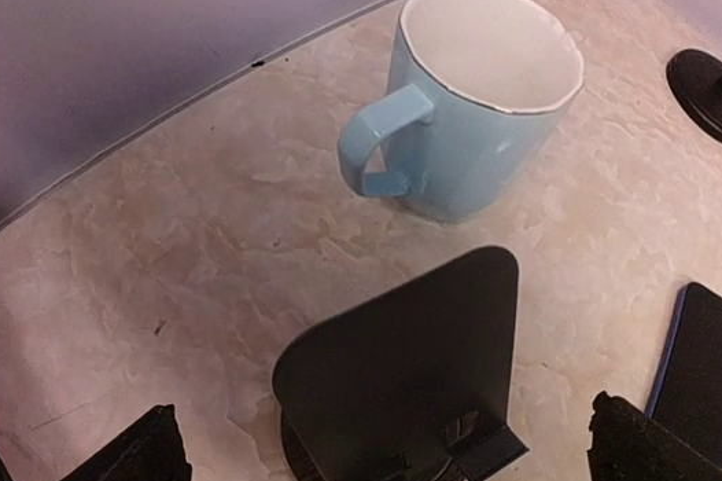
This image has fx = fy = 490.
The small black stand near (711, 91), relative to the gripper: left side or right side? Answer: Right.
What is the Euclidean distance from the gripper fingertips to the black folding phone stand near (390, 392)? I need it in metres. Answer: Around 0.024 metres.
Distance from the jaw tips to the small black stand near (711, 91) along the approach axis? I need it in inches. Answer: Around 12.0 inches.
